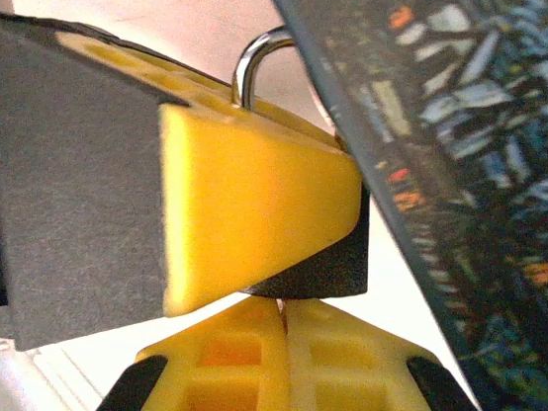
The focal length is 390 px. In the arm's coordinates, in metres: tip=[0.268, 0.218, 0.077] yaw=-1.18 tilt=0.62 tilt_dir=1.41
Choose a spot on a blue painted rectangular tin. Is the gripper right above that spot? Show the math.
Blue painted rectangular tin: pixel (482, 135)
Spot straight below the gripper: (376, 238)
Offset right in the image ≈ 0.041 m
Offset up in the image ≈ 0.045 m
Image right, in the arm's axes = (cos(yaw), sin(yaw)) = (cos(-1.18), sin(-1.18)) = (0.381, -0.925)
Image up, in the arm's axes = (-sin(yaw), cos(yaw)) = (0.925, 0.381)
Move = offset right × image right + offset up × image up = 0.041 × (0.381, -0.925) + 0.045 × (0.925, 0.381) = (0.057, -0.021) m
Goal = tip + move = (0.268, 0.218) + (0.057, -0.021) = (0.325, 0.197) m
Length of the move = √(0.057² + (-0.021)²) = 0.061 m
Lined up (within 0.02 m)? 0.061 ≥ 0.02, so no
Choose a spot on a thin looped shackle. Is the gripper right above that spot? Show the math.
Thin looped shackle: pixel (253, 61)
Spot straight below the gripper: (376, 238)
Offset right in the image ≈ -0.003 m
Offset up in the image ≈ 0.058 m
Image right, in the arm's axes = (cos(yaw), sin(yaw)) = (cos(-1.18), sin(-1.18)) = (0.381, -0.925)
Image up, in the arm's axes = (-sin(yaw), cos(yaw)) = (0.925, 0.381)
Move = offset right × image right + offset up × image up = -0.003 × (0.381, -0.925) + 0.058 × (0.925, 0.381) = (0.053, 0.025) m
Goal = tip + move = (0.268, 0.218) + (0.053, 0.025) = (0.321, 0.243) m
Length of the move = √(0.053² + 0.025²) = 0.059 m
Lined up (within 0.02 m)? 0.059 ≥ 0.02, so no
